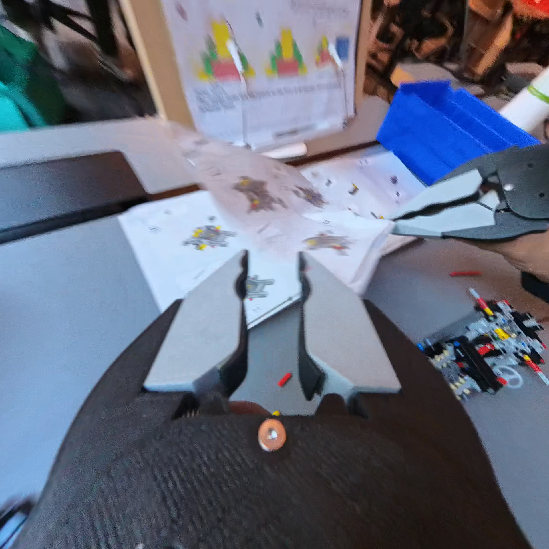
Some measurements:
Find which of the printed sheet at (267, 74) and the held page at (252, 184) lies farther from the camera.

held page

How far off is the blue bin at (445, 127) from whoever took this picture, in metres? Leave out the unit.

0.408

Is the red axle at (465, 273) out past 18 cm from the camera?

Yes

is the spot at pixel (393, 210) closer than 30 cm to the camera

No

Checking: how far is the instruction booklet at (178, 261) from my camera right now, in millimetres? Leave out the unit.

259

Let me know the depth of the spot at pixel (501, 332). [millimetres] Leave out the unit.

294

